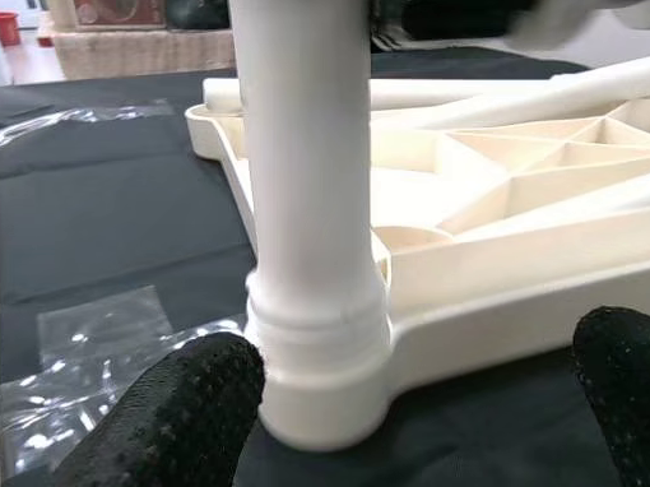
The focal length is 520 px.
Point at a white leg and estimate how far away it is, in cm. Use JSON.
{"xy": [317, 304], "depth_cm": 14.6}
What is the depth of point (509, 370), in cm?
21.2
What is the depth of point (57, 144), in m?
0.447
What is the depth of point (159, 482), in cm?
6.2
